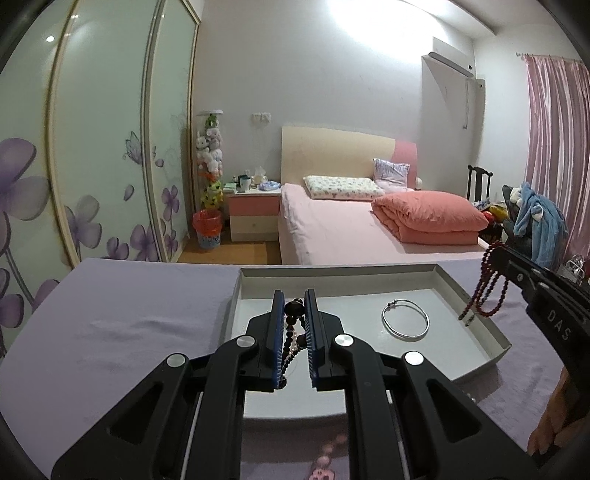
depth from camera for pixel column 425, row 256 Approx. 40.6 inches
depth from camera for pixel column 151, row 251 Approx. 50.4 inches
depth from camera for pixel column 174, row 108 Approx. 54.8 inches
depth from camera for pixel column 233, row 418 Approx. 1.7 inches
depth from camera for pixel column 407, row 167 Approx. 82.3 inches
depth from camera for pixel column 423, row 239 Approx. 44.5 inches
